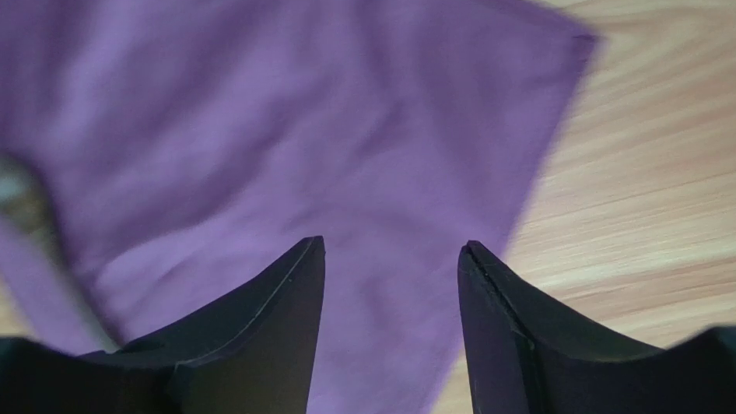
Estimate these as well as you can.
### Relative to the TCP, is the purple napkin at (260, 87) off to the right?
no

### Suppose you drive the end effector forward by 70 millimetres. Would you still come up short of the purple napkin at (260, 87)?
yes

